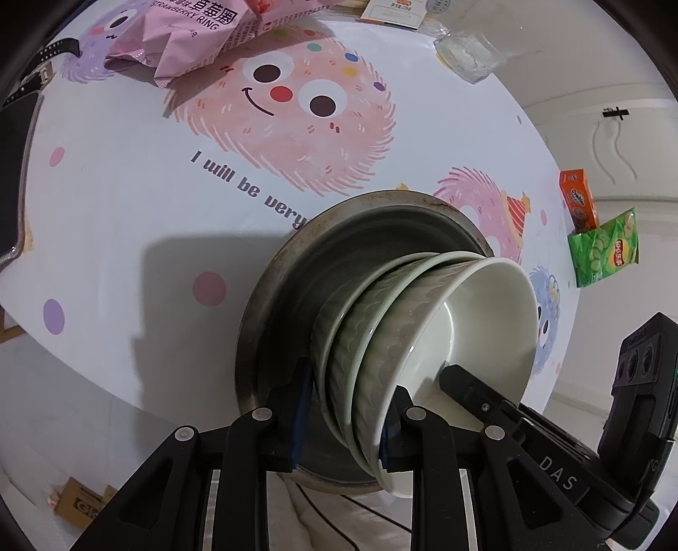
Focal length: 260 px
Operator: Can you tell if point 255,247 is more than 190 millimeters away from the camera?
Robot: no
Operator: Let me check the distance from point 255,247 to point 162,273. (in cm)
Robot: Estimated: 6.0 centimeters.
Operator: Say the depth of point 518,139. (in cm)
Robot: 25.2 centimeters from the camera.
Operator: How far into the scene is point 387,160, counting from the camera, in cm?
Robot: Looks like 17.6 centimeters.
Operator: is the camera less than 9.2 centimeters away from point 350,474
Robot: no
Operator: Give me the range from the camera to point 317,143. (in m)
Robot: It's about 0.153 meters away.
